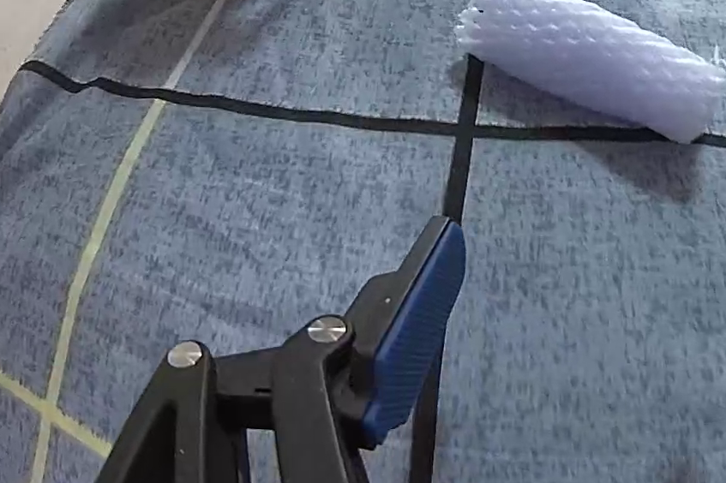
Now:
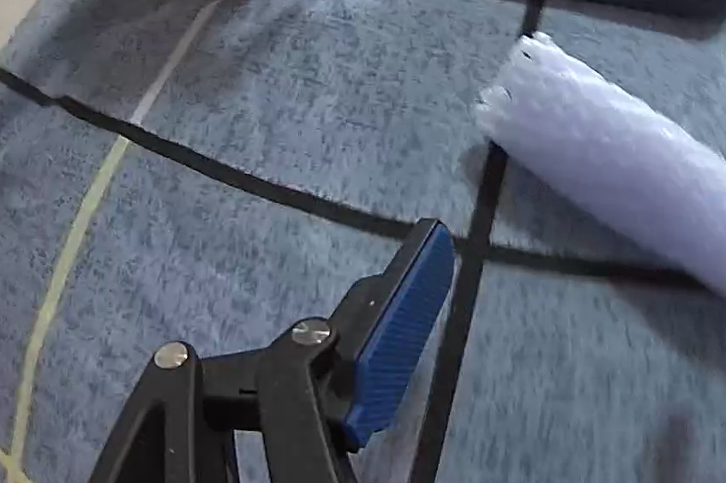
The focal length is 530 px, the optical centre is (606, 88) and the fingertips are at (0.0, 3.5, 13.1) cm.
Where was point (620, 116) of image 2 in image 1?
[572, 17]
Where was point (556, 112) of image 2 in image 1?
[518, 18]
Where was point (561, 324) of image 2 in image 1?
[538, 175]
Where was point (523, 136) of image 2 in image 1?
[493, 42]
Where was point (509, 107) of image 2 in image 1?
[481, 20]
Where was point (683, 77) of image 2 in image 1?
[613, 2]
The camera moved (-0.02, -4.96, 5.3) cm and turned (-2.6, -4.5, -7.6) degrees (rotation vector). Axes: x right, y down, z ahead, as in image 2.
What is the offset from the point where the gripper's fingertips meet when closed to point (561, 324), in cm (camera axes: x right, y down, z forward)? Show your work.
Match in image 1: (538, 175)
Lens distortion: too large to triangulate
Depth by eye ≈ 14.6 cm
Right of the camera ≈ -1.4 cm
Down from the camera ≈ 7.0 cm
From the fingertips = (right, down, depth) - fingertips = (-1.4, 7.0, 14.6) - (0.0, 3.5, 13.1) = (-1.4, 3.5, 1.5) cm
Is that point where the fingertips would close? no
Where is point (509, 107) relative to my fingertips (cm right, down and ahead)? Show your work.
Match in image 1: (481, 20)
Lens distortion: small
Without the rotation = (481, 20) rotated by (2.6, 4.5, 7.6) degrees = (535, -17)
Parallax in y = -17 - 107 = -124 px
Pixels from centre = -17 - 88 = -105 px
Depth = (focal length · move down - pixels from centre · move ahead) / parallax = (530 · (-4.96) - (-105) · 5.3) / (-124) = (-2628.8 - (-556.5)) / (-124) = -2072.3 / (-124) = 16.7 cm
Right of the camera = (x - centre x) · depth / focal length = (509 - 606) · 16.7 / 530 = -3.1 cm
Down from the camera = (y - centre y) · depth / focal length = (107 - 88) · 16.7 / 530 = 0.6 cm
From the fingertips = (right, down, depth) - fingertips = (-3.1, 0.6, 16.7) - (0.0, 3.5, 13.1) = (-3.1, -2.9, 3.6) cm
Is that point where the fingertips would close? no
